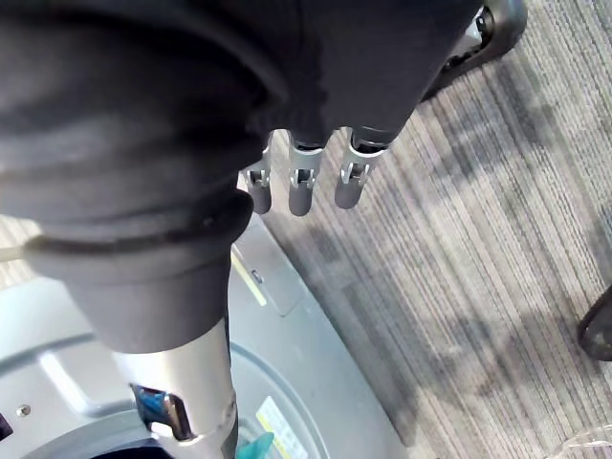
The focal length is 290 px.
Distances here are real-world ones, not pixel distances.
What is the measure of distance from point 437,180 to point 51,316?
445 millimetres

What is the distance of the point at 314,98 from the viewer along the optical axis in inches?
2.58

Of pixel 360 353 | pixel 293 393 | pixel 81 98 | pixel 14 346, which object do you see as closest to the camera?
pixel 81 98

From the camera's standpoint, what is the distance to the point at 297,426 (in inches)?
14.07

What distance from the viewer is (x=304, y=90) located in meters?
0.06

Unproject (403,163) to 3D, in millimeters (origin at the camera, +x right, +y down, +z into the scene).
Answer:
(145, -109, 402)

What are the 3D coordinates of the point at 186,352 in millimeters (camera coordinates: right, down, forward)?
(-23, 23, 61)

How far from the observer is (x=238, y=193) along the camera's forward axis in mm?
62

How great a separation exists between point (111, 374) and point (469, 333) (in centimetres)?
45.7

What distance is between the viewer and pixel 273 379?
36.2 centimetres

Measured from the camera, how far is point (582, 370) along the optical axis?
1.257ft

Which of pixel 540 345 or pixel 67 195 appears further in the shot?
pixel 540 345

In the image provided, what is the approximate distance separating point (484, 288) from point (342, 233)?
21.4 centimetres

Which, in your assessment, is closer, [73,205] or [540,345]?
[73,205]

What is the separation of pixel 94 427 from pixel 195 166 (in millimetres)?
284

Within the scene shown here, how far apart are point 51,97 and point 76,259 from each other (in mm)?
26

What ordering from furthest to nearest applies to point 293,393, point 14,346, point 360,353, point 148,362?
point 360,353 > point 293,393 > point 14,346 > point 148,362

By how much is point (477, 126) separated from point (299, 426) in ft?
1.40

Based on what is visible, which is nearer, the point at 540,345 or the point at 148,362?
the point at 148,362

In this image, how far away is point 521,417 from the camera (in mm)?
438

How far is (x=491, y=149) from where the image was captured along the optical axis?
13.89 inches

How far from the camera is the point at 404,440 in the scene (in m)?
0.55

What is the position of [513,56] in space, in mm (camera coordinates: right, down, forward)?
(238, -204, 317)
